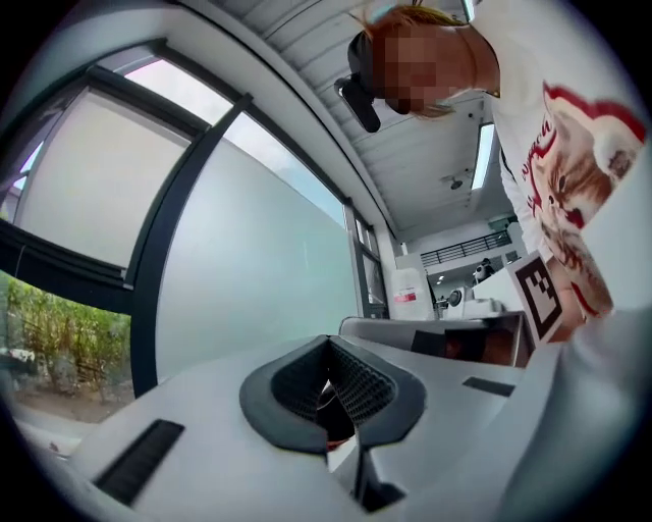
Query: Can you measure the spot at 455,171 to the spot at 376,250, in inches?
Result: approx 78.9 in
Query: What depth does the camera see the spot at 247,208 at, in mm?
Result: It's roughly 786 mm from the lens.
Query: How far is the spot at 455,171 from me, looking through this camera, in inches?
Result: Maybe 76.7 in.
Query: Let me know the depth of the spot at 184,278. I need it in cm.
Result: It's 46.4 cm away.
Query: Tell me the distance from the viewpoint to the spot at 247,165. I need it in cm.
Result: Looks like 83.4 cm.
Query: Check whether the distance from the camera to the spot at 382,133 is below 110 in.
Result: Yes
